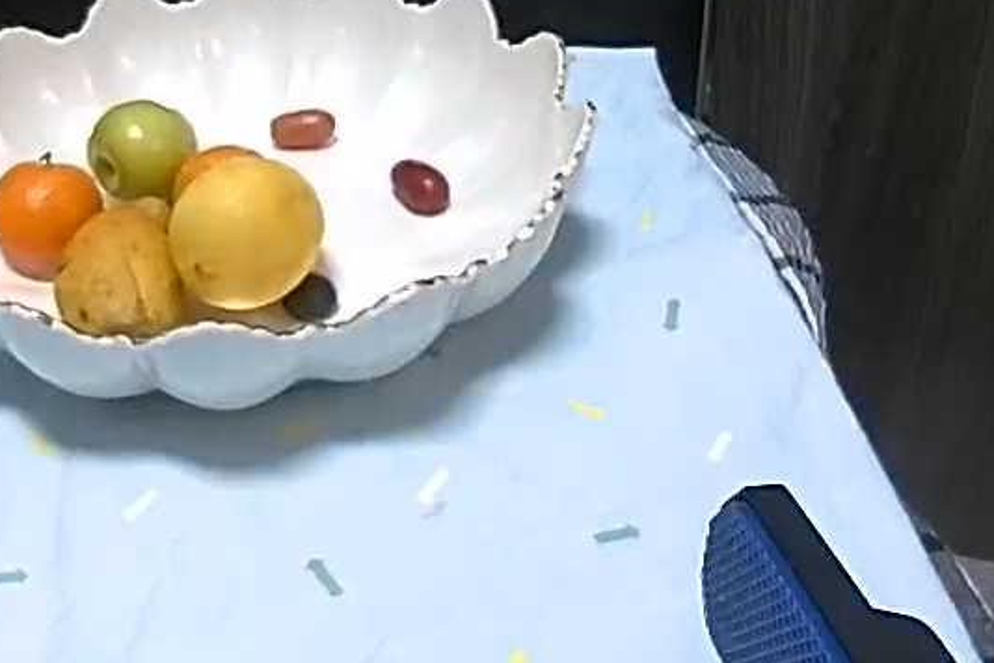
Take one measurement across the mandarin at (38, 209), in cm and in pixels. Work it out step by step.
Real size ≈ 4.6 cm
Opposite edges: (5, 260), (68, 165)
Size in pixels = sqrt((68 - 5)^2 + (260 - 165)^2) = 114 px
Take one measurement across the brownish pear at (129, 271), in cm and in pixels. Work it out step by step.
Real size ≈ 4.6 cm
Opposite edges: (52, 289), (174, 261)
Size in pixels = sqrt((174 - 52)^2 + (289 - 261)^2) = 125 px
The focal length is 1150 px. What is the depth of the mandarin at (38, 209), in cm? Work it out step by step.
Depth = focal length * real size / size in pixels = 1150 * 4.6 / 114 = 46.4 cm
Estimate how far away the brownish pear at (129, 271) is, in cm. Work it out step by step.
Depth = focal length * real size / size in pixels = 1150 * 4.6 / 125 = 42.3 cm
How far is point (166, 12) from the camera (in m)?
0.56
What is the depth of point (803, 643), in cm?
8.9
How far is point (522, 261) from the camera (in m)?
0.38
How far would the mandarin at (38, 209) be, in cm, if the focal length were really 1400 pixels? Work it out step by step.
Depth = focal length * real size / size in pixels = 1400 * 4.6 / 114 = 56.5 cm
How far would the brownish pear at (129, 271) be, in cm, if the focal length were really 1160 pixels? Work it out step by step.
Depth = focal length * real size / size in pixels = 1160 * 4.6 / 125 = 42.7 cm
